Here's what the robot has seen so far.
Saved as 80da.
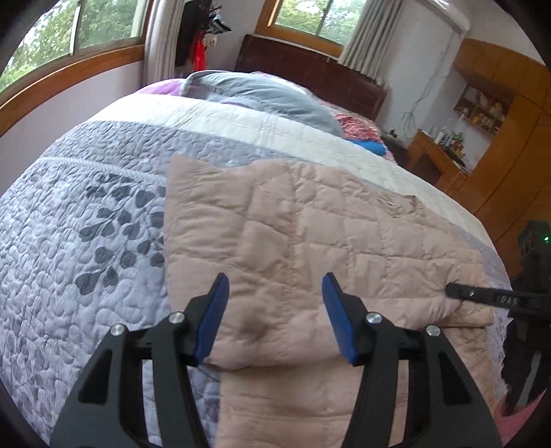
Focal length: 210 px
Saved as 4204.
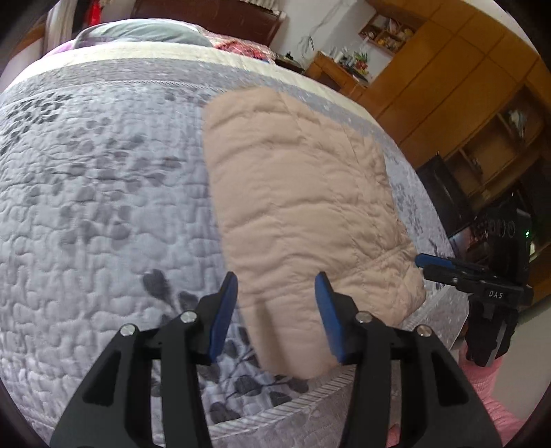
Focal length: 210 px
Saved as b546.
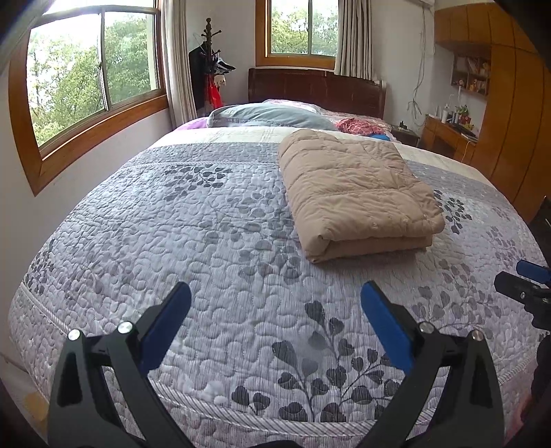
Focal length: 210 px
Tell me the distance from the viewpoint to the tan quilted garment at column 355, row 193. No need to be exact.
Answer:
28 centimetres
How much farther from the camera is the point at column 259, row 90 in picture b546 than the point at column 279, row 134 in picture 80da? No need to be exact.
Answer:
199 centimetres
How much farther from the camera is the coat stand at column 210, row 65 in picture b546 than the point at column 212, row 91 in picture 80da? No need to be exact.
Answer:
104 centimetres
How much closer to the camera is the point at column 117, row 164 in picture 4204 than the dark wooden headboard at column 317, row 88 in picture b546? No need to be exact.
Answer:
214 centimetres
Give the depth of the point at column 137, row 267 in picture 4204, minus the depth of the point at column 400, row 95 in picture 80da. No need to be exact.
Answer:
-190 centimetres
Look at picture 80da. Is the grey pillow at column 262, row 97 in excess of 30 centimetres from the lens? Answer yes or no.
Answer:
yes
